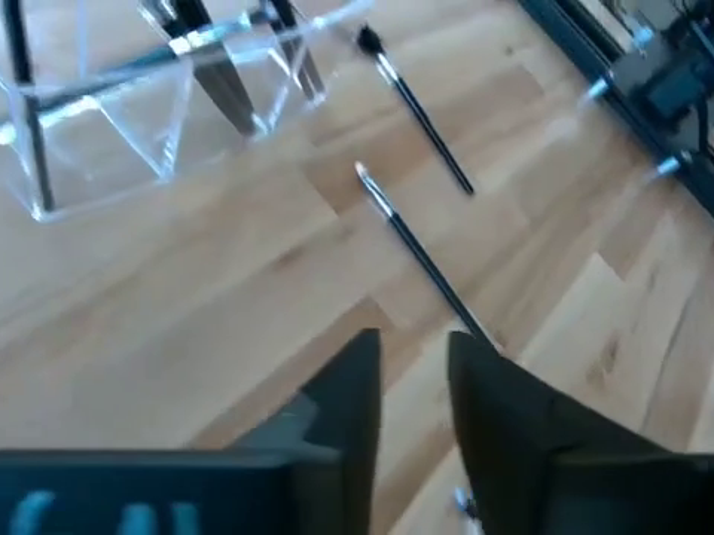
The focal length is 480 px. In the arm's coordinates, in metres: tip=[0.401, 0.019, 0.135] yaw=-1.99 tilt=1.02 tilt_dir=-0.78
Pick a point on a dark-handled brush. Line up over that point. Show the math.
Dark-handled brush: at (369, 42)
Spot straight below the gripper: (254, 459)
Offset right in the picture ≈ 0.035 m
Offset up in the picture ≈ 0.292 m
Picture right, in the arm's axes = (cos(yaw), sin(yaw)) = (cos(-1.99), sin(-1.99)) = (-0.407, -0.913)
Picture up, in the arm's axes = (-sin(yaw), cos(yaw)) = (0.913, -0.407)
Move = offset right · picture right + offset up · picture up = 0.035 · (-0.407, -0.913) + 0.292 · (0.913, -0.407) = (0.252, -0.151) m
New position = tip + move = (0.401, 0.019) + (0.252, -0.151) = (0.653, -0.132) m
Length of the move = √(0.252² + (-0.151)²) = 0.294 m
Lined up before moving (within 0.02 m)? 0.294 ≥ 0.02, so no
